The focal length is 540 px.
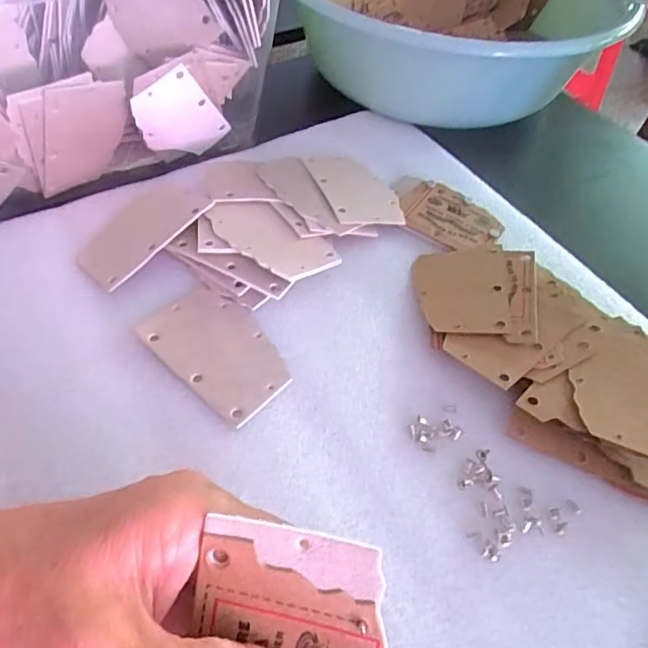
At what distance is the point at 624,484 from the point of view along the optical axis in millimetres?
270

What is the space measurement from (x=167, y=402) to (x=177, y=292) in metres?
0.074

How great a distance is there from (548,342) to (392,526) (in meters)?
0.133

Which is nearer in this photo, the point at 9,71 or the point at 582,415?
the point at 582,415

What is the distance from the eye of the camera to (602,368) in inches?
11.53

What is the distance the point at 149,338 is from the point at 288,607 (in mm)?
184

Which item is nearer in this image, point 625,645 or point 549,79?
point 625,645

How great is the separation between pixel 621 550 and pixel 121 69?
0.401 metres

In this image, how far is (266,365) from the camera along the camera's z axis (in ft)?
0.983

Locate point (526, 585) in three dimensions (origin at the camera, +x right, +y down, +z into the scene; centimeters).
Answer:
(8.8, 11.3, 24.5)

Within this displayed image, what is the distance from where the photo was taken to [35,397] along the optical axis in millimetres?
287

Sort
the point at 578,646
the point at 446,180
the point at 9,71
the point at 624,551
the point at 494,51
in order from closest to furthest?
1. the point at 578,646
2. the point at 624,551
3. the point at 9,71
4. the point at 494,51
5. the point at 446,180

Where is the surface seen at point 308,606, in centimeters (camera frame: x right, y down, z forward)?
(-0.5, 8.0, 15.7)

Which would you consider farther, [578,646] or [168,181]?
[168,181]

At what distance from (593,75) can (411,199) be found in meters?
1.727

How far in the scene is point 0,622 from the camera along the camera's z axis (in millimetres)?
136

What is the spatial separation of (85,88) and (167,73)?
0.168 feet

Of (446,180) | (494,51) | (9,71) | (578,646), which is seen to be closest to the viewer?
(578,646)

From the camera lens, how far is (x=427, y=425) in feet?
0.936

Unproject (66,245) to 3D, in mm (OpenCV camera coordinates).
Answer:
(-168, -51, 348)

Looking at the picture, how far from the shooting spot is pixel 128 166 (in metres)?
0.403

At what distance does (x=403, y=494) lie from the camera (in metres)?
0.265

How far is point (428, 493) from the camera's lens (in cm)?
26.6
